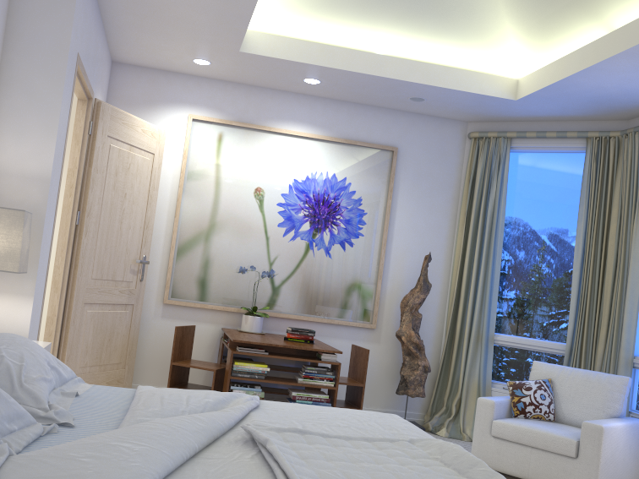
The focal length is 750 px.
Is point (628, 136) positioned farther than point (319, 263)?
No

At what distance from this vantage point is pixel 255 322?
18.3 ft

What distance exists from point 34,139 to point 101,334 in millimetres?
1884

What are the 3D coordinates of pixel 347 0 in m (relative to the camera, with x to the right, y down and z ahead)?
(0.18, -1.58, 4.96)

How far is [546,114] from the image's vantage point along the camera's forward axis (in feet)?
18.6

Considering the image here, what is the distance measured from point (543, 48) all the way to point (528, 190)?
1.25 meters

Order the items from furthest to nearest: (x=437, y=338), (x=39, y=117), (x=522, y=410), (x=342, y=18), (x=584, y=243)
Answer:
(x=437, y=338)
(x=584, y=243)
(x=342, y=18)
(x=522, y=410)
(x=39, y=117)

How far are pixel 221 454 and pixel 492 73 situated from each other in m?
4.18

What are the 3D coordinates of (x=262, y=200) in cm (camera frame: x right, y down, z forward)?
(-45, -30, 582)

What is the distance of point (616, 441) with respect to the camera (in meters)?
4.33

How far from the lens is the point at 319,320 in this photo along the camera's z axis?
5868mm

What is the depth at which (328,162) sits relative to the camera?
594 centimetres

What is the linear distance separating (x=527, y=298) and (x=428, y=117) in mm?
1641

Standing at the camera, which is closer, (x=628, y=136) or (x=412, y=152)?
(x=628, y=136)

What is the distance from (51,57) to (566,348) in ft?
13.2

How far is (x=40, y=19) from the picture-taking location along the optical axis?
11.5ft

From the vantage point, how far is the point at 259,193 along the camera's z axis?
582 cm

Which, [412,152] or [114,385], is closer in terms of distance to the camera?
[114,385]

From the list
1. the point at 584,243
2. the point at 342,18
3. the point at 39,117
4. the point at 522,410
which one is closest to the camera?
the point at 39,117

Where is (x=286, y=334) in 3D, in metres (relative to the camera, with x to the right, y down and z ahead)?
(-0.23, 0.68, 5.34)

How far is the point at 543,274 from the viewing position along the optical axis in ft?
19.1

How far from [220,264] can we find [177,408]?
3.29 m

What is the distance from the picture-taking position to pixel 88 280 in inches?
189
